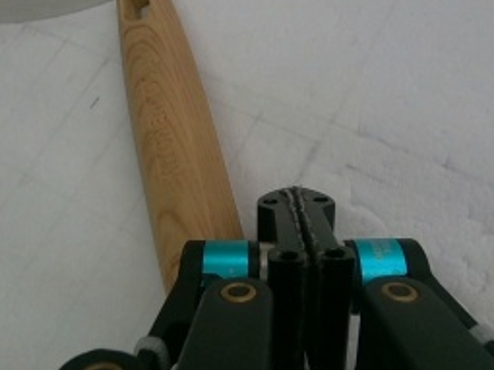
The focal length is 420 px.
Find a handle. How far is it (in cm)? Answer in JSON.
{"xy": [192, 208], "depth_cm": 9.4}
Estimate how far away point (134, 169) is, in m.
0.13
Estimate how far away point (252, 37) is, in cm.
13.7
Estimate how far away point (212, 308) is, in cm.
6.5
